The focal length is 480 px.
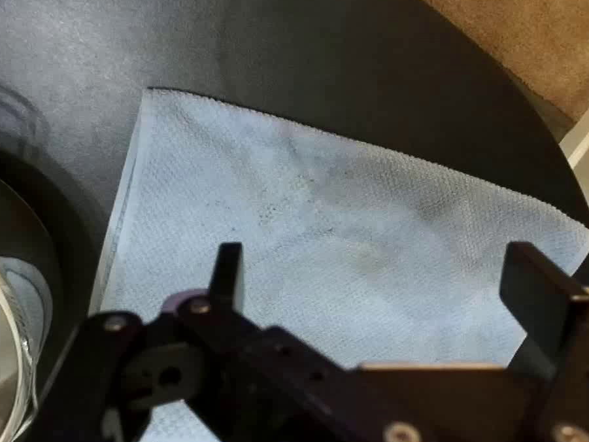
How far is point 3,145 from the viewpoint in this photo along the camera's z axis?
14.37 inches

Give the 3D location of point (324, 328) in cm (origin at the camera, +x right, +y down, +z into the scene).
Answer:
(2.9, 10.3, 45.9)

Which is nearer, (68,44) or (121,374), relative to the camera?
(121,374)

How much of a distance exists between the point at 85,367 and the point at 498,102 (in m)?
0.411

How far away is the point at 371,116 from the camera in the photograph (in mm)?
403

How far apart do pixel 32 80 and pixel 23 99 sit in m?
0.016

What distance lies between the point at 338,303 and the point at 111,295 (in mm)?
204

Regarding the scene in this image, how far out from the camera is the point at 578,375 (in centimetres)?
8.6

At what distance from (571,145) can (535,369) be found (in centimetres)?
123.3

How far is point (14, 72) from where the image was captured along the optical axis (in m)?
0.351

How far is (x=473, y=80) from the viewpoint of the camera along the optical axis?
407 millimetres

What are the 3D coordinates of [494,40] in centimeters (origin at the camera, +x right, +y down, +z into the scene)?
(56.1, -50.6, 135.4)

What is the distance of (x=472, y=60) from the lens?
0.402 metres

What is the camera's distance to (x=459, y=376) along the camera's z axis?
95 millimetres

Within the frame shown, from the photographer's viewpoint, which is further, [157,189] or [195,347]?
[157,189]

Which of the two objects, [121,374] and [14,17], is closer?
[121,374]

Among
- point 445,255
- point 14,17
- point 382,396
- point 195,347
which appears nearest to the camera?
point 382,396

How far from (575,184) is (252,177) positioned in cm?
30.7

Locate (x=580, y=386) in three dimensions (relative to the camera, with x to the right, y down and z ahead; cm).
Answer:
(4.9, 2.8, 8.3)

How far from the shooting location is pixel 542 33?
4.509 feet

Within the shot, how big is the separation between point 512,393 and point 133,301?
377mm

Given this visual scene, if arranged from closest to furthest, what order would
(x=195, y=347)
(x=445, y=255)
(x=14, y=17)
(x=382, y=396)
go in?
1. (x=382, y=396)
2. (x=195, y=347)
3. (x=14, y=17)
4. (x=445, y=255)

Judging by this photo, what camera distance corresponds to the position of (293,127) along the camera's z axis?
39.1cm
